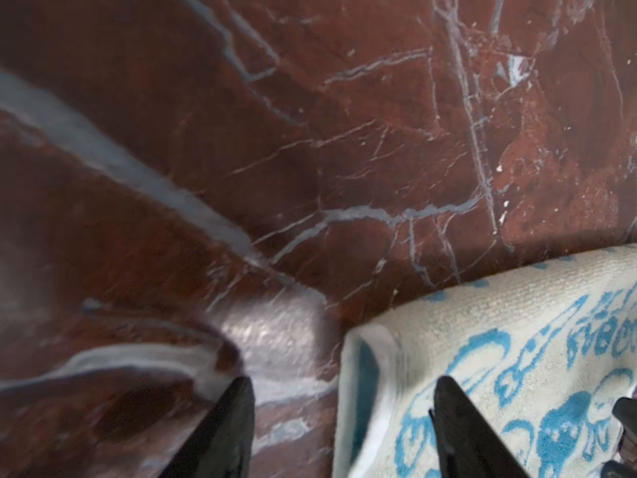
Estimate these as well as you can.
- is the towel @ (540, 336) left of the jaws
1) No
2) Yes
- 1) No
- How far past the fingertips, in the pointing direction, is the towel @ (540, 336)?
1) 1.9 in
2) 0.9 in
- 1) 1.9 in
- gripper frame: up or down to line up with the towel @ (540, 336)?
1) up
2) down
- 2) down
